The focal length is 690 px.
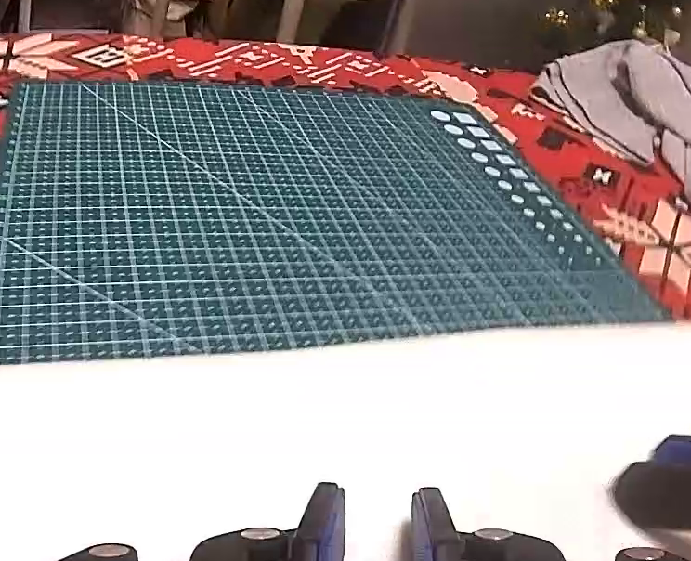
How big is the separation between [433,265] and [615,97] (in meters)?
0.33

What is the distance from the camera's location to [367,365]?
0.704 ft

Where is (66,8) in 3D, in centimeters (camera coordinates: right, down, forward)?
(-73.6, -72.5, 162.0)

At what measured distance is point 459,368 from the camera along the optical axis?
225 mm

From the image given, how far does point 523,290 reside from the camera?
0.956 ft

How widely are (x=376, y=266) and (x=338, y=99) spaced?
6.77 inches

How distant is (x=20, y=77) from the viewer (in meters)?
0.36

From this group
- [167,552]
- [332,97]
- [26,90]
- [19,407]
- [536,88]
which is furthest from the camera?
[536,88]

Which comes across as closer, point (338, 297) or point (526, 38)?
point (338, 297)

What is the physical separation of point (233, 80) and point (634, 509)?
344mm

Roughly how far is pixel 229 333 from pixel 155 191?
92mm

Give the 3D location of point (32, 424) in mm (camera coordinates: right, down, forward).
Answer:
(-81, 35, 164)

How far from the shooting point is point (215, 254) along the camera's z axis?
26.2 centimetres

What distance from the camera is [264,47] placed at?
476 mm

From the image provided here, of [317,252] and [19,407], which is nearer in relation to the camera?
[19,407]

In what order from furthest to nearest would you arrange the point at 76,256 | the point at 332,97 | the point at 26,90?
the point at 332,97 > the point at 26,90 > the point at 76,256

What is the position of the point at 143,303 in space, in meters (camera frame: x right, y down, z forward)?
(-0.069, 0.007, 0.230)

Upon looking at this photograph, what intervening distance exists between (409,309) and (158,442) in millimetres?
121

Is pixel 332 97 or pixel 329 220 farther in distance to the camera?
pixel 332 97

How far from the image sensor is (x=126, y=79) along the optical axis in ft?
1.27

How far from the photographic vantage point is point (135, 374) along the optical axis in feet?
0.62

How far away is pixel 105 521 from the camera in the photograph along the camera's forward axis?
148mm

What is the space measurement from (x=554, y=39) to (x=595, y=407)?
1537 millimetres
